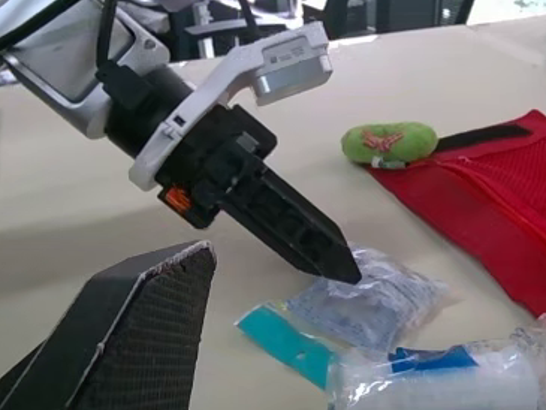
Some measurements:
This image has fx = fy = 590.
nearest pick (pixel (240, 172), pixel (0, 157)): pixel (240, 172)
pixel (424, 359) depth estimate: 247 millimeters
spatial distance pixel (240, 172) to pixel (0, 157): 294 millimeters
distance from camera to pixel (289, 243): 318 millimeters
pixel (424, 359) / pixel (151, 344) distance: 196 millimeters
